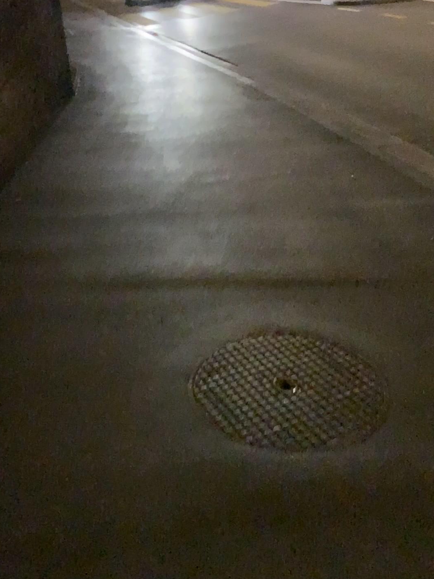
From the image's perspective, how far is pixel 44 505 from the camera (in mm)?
1921

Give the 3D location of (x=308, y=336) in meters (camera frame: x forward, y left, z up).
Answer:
(2.72, -0.38, -0.19)

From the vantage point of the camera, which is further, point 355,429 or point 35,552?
point 355,429

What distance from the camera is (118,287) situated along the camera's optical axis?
124 inches

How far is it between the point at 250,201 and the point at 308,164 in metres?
0.87

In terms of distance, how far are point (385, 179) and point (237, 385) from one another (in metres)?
2.55

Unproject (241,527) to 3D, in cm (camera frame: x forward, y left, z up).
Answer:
(183, -7, -65)

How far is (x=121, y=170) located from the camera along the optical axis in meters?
4.79

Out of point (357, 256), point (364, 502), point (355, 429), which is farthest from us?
point (357, 256)

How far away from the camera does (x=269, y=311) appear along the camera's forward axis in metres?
2.90

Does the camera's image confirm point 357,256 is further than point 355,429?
Yes

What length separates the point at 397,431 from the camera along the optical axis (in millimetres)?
2168

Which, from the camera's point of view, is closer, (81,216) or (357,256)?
(357,256)

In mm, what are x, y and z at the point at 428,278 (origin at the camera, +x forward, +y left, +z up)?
(3120, -998, 55)

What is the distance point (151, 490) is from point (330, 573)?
0.56 m

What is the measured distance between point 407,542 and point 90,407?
1132 mm

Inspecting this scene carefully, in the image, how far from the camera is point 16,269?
337 centimetres

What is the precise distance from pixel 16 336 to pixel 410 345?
163cm

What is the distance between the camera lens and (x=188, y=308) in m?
2.94

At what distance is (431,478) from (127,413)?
101 centimetres

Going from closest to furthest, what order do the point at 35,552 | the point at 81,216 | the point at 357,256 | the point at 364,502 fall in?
the point at 35,552, the point at 364,502, the point at 357,256, the point at 81,216

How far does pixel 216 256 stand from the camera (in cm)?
342

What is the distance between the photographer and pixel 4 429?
2245 millimetres
